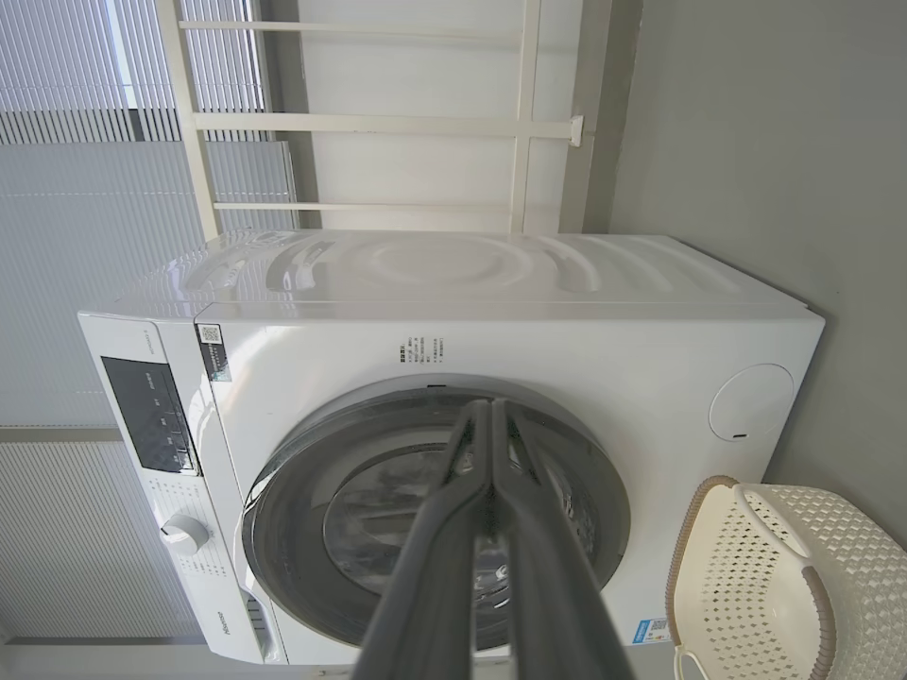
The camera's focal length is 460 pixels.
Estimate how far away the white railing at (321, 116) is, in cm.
105.4
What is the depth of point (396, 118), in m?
1.124
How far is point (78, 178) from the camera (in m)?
1.175
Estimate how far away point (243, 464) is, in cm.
49.4
